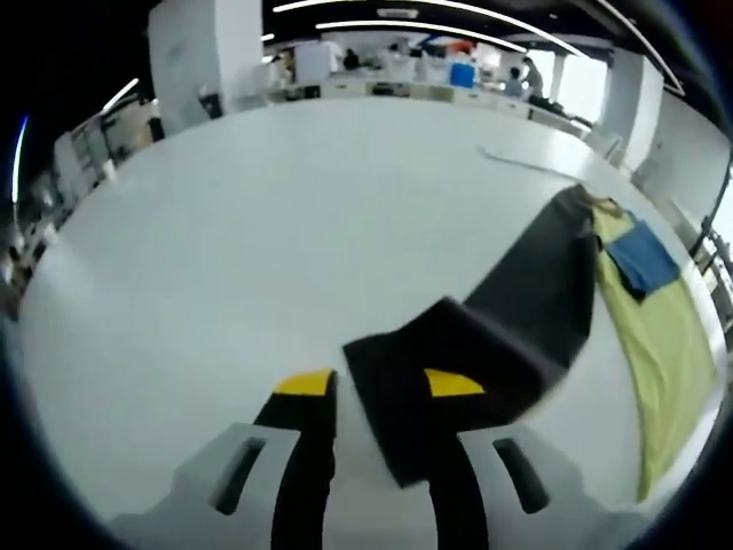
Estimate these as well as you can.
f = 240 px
[INFO] the surface at (227, 346) distance from lens: 0.129 meters.
[INFO] the surface at (245, 343) distance from lens: 0.132 meters.
[INFO] farthest of the surface at (582, 226) and the surface at (544, 322): The surface at (582, 226).
[INFO] range to the surface at (463, 88): 1.592 meters.
[INFO] estimated 3D distance, the surface at (582, 226) to the surface at (245, 343): 0.353 meters.
[INFO] viewer distance to the surface at (388, 265): 0.178 meters.
[INFO] distance camera to the surface at (552, 372): 0.109 meters.
